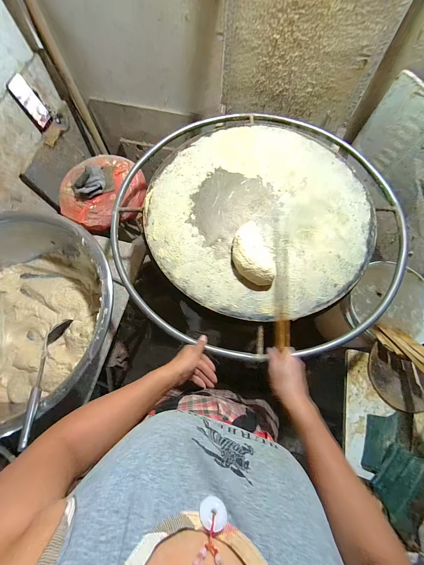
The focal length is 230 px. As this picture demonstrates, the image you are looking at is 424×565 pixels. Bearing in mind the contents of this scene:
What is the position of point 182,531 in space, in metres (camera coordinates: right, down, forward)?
(-0.024, 0.200, 0.183)

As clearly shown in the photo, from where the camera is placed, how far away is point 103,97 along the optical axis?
1011 millimetres

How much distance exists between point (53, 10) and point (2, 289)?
0.96 m

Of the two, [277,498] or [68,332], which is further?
[68,332]

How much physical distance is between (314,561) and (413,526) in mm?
622

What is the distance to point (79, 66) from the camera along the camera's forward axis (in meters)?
0.91

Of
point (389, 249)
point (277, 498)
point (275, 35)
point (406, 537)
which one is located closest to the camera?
point (277, 498)

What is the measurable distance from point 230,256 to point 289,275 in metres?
0.15

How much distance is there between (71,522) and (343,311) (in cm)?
79.9

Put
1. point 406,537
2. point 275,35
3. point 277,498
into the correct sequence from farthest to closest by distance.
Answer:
point 275,35 → point 406,537 → point 277,498

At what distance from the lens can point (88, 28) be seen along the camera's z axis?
81.2 cm

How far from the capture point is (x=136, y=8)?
29.05 inches

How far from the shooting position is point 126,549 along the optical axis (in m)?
0.16

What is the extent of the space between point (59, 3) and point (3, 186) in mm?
637

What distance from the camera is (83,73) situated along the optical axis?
0.93 metres

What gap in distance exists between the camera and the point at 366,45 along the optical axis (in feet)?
2.18

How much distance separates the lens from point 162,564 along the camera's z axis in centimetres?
16.1

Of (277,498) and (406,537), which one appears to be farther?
(406,537)

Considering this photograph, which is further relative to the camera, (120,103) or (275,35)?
(120,103)

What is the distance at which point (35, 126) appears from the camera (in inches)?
34.71

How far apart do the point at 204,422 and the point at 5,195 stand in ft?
3.53

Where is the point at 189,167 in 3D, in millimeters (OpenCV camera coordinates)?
(-69, -349, 694)

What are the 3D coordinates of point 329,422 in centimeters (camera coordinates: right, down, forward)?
(34.1, 40.6, 66.2)
